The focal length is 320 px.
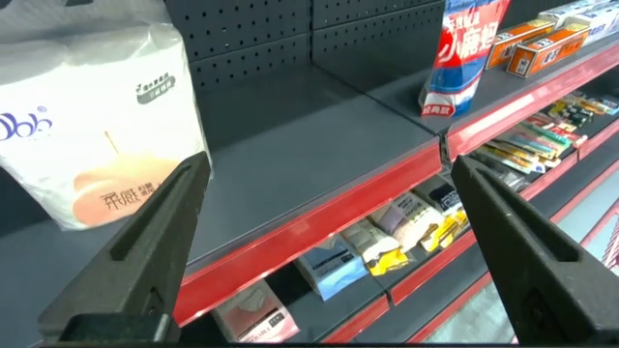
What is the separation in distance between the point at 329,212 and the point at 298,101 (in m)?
0.217

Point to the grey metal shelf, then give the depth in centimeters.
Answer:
(289, 165), 38.0 centimeters

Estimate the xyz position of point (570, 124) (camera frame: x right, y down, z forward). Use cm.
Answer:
(91.5, -18.3, 110.7)

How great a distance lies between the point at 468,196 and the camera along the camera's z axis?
0.119 meters

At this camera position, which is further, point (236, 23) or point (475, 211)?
point (236, 23)

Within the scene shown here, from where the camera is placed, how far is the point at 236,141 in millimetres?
421

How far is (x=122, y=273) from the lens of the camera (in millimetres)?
73

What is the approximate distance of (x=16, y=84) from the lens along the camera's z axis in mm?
224

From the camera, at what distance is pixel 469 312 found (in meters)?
1.149

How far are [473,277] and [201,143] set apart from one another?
3.672ft

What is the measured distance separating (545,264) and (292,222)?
0.859 feet

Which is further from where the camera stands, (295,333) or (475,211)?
(295,333)

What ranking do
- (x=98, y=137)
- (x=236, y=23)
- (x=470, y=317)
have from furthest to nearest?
(x=470, y=317), (x=236, y=23), (x=98, y=137)

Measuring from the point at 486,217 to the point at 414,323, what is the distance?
1062mm

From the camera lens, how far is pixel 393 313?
1.037m

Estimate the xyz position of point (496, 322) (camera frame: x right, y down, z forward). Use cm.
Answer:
(67.4, 52.2, 113.1)

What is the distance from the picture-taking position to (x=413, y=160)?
39.9 centimetres

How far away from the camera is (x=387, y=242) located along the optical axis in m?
0.744
